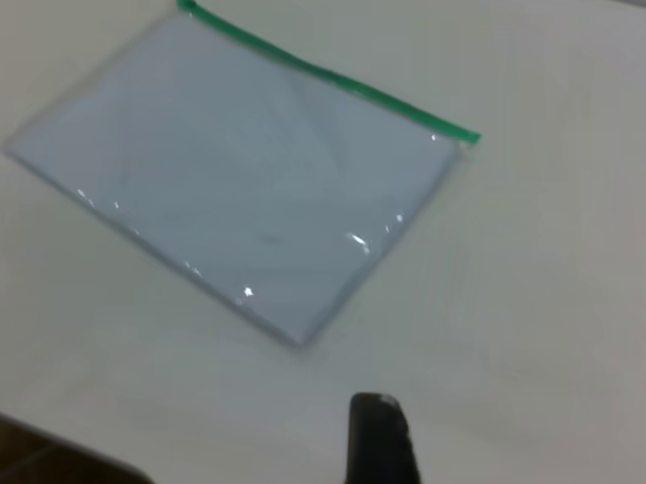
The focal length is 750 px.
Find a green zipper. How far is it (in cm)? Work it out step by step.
Position in the image: (187, 4)
Edges: (176, 2), (475, 142)
Size in the image = √((475 - 176)² + (142 - 2)²) = 330 px
Actual size ≈ 29.6 cm
Distance = focal length × actual size / size in the image = 750 × 29.6 / 330 = 67.3 cm
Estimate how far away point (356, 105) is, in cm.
60.9
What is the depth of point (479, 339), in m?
0.493
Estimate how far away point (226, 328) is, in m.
0.505
